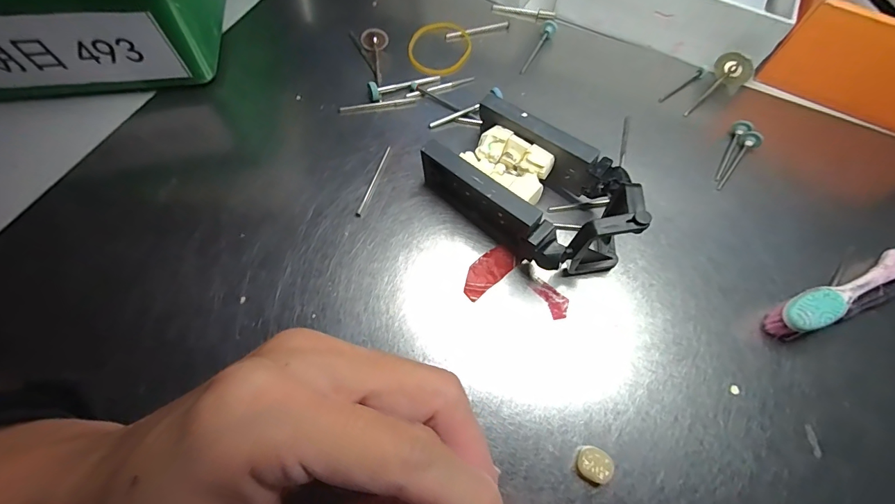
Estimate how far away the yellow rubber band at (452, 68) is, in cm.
25.0
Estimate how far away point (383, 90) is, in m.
0.23
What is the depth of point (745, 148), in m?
0.21
